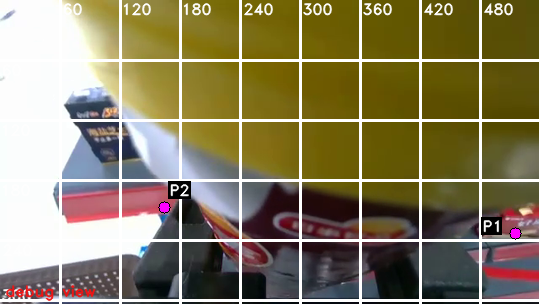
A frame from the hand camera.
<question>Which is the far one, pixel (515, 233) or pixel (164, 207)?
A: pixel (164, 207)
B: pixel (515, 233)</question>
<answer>B</answer>
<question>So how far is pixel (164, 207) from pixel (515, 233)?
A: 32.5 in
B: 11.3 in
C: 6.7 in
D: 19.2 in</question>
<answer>A</answer>
